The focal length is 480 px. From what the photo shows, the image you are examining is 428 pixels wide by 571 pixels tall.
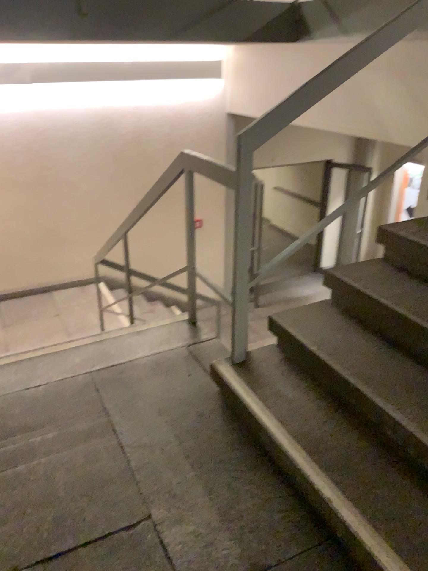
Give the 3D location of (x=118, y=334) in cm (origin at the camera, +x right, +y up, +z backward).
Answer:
(-51, -29, -254)

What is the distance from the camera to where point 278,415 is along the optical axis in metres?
1.74

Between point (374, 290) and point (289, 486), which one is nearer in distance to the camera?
point (289, 486)

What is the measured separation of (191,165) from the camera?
2125 mm

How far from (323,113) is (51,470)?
4.21 metres

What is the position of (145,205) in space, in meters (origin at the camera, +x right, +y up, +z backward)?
(-0.40, 0.43, -2.78)

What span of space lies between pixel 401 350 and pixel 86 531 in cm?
126

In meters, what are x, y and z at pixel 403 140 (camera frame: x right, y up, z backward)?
(1.70, 1.24, -4.27)

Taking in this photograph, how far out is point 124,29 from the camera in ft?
12.9

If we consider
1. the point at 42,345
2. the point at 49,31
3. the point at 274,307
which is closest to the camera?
the point at 274,307

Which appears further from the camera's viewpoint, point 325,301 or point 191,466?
point 325,301

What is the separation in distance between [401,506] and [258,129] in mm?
1262

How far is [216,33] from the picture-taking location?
4.18 m

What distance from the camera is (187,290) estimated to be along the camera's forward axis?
2.39 metres

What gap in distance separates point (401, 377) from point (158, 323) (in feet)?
4.66

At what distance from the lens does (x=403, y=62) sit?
4.11m

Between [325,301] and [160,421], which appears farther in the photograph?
[325,301]

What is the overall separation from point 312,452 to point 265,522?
262 millimetres

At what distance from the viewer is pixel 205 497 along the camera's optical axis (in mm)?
1604

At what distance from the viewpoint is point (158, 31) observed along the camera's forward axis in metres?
4.04

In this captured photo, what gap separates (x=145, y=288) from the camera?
3201 millimetres

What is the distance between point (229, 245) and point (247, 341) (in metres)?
0.47

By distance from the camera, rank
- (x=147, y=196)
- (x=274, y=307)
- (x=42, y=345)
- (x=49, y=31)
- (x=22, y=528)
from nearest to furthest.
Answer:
(x=22, y=528)
(x=274, y=307)
(x=42, y=345)
(x=147, y=196)
(x=49, y=31)
